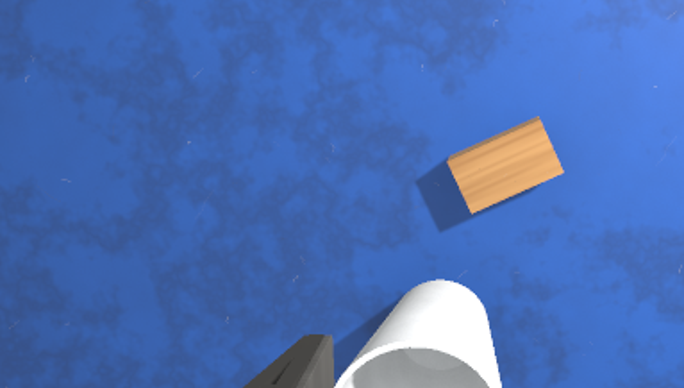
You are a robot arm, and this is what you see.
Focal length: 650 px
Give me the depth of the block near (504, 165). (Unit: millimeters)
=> Somewhere near 349 millimeters.
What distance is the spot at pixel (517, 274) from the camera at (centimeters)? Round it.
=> 38 centimeters.
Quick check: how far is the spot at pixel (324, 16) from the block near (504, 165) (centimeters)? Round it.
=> Somewhere around 13 centimeters.
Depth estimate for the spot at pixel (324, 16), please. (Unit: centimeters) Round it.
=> That's 37 centimeters.
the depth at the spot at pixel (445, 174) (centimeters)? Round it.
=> Looks like 38 centimeters.
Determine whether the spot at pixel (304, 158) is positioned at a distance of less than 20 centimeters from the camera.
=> No.
